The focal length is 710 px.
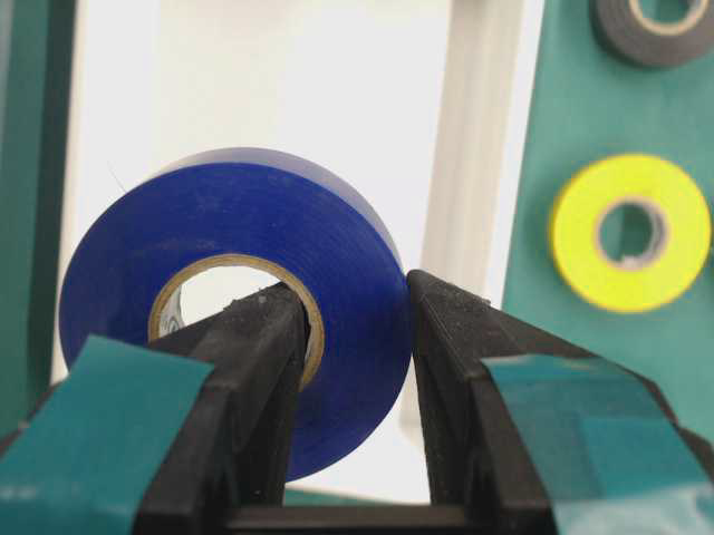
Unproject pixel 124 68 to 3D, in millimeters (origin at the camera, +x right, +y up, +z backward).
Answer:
(-115, 101, -369)

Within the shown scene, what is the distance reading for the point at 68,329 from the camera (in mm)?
149

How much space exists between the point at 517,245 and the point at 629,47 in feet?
0.37

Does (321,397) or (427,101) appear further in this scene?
(427,101)

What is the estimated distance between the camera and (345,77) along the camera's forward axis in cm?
37.5

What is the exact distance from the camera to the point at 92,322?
148 mm

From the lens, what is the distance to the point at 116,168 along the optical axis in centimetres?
37.7

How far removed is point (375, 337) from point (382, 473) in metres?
0.27

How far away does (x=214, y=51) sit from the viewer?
378 millimetres

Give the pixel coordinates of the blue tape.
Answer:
[234,289]

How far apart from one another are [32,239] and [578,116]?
299 millimetres

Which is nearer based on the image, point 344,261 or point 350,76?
point 344,261

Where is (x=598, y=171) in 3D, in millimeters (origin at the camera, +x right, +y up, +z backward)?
(125, 46, -351)

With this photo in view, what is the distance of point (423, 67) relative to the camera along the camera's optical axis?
37.1 centimetres

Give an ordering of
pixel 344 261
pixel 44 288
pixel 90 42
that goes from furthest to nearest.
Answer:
pixel 44 288
pixel 90 42
pixel 344 261

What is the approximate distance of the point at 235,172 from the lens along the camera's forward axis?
135 millimetres

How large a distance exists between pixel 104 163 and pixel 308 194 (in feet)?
0.86

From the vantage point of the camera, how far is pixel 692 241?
350 mm
